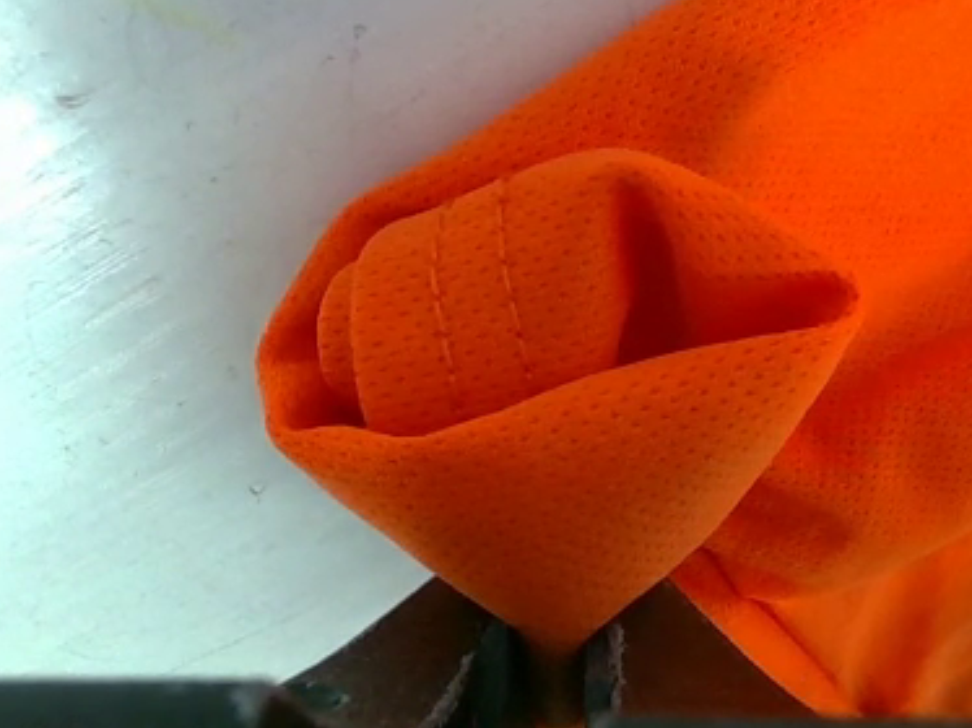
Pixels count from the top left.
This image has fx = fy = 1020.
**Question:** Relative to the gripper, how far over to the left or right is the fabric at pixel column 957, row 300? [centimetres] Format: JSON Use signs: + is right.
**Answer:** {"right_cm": 5.4}

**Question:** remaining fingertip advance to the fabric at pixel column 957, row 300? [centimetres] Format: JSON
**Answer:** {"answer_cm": 2.1}

